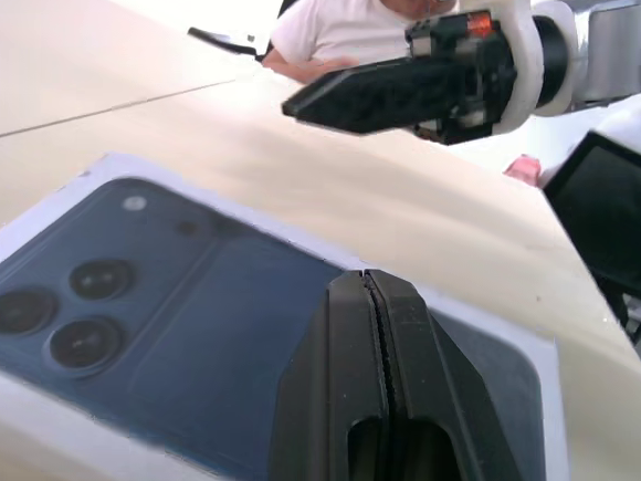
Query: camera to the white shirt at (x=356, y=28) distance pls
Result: ~91.5 centimetres.
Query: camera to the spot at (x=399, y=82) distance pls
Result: ~20.7 centimetres.
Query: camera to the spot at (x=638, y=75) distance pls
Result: ~23.7 centimetres.
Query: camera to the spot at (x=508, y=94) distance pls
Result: ~22.0 centimetres.
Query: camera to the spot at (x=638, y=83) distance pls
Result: ~23.9 centimetres.
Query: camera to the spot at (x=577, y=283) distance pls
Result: ~37.5 centimetres.
